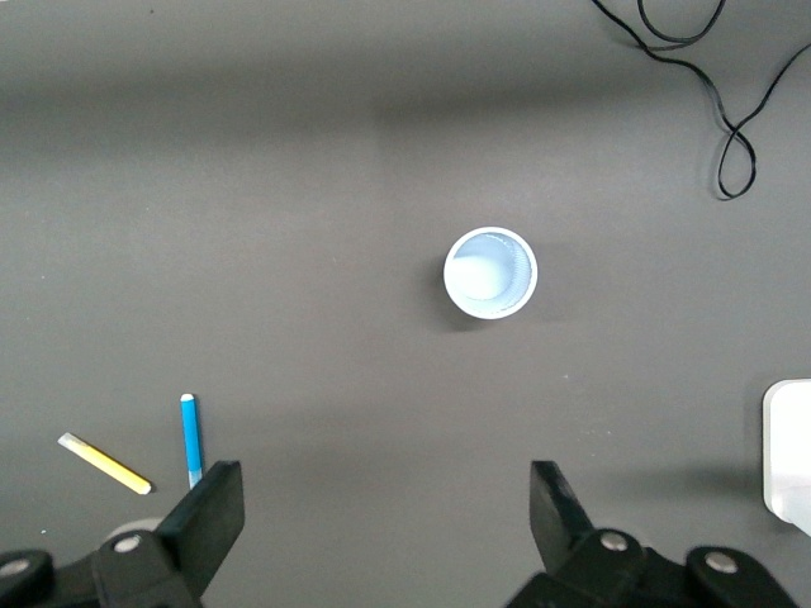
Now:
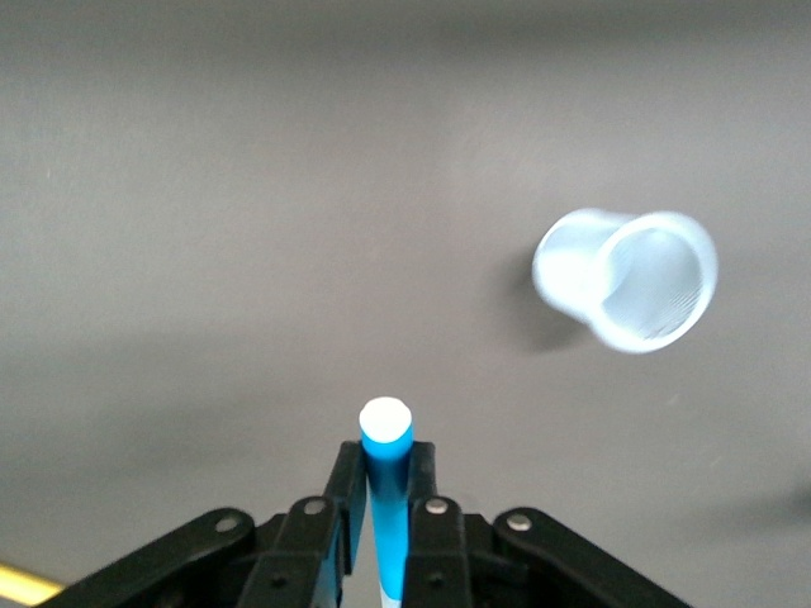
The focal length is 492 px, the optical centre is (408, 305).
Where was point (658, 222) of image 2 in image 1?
[489, 232]
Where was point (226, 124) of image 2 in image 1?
[243, 181]
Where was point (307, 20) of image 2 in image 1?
[291, 117]
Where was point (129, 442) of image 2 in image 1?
[179, 382]
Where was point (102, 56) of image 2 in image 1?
[176, 145]
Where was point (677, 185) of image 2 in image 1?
[553, 211]
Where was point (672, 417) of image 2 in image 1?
[566, 391]
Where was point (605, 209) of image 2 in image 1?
[497, 229]
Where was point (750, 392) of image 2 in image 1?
[635, 374]
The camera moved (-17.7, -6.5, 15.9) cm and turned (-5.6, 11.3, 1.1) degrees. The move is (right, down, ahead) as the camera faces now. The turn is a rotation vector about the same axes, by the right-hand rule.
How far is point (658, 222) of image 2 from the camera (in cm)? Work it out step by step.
Match in image 1: (489, 232)
Lens distortion: small
With the camera's turn undone = (489, 232) rotated by (5.6, -11.3, -1.1) degrees = (390, 182)
Shift in x = 390 − 658 = -268 px
Pixels from centre = 390 − 408 = -18 px
Depth = (focal length × move right − pixels from centre × move ahead) ÷ shift = (492 × (-17.7) − (-18) × 15.9) ÷ (-268) = (-8708.4 − (-286.2)) ÷ (-268) = -8422.2 ÷ (-268) = 31.4 cm
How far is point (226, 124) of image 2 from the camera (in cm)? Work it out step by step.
Match in image 1: (243, 181)
Lens distortion: small
With the camera's turn undone = (243, 181) rotated by (5.6, -11.3, -1.1) degrees = (115, 118)
Shift in x = 115 − 226 = -111 px
Pixels from centre = 115 − 408 = -293 px
Depth = (focal length × move right − pixels from centre × move ahead) ÷ shift = (492 × (-17.7) − (-293) × 15.9) ÷ (-111) = (-8708.4 − (-4658.7)) ÷ (-111) = -4049.7 ÷ (-111) = 36.5 cm
